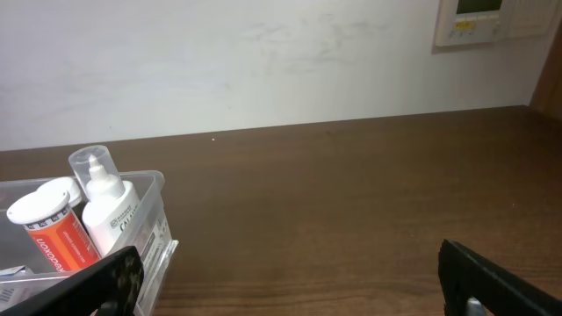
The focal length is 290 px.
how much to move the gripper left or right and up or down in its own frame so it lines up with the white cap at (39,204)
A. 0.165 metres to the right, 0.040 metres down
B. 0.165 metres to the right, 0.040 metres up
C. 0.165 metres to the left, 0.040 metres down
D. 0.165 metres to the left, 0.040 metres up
C. 0.165 metres to the left, 0.040 metres down

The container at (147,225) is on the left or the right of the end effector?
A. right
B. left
B. left

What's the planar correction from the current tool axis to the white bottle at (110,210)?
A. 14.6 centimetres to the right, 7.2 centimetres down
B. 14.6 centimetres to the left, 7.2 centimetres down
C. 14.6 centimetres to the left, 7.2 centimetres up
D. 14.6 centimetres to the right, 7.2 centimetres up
B. 14.6 centimetres to the left, 7.2 centimetres down

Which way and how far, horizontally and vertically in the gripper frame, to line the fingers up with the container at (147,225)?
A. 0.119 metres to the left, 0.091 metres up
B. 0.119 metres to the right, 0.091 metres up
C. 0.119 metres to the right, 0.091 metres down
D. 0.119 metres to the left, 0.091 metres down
D. 0.119 metres to the left, 0.091 metres down

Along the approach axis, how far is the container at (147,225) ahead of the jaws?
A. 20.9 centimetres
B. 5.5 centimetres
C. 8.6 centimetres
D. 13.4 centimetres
D. 13.4 centimetres

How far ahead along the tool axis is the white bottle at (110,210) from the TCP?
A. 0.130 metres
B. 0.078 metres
A. 0.130 metres

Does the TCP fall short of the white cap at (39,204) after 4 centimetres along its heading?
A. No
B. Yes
B. Yes

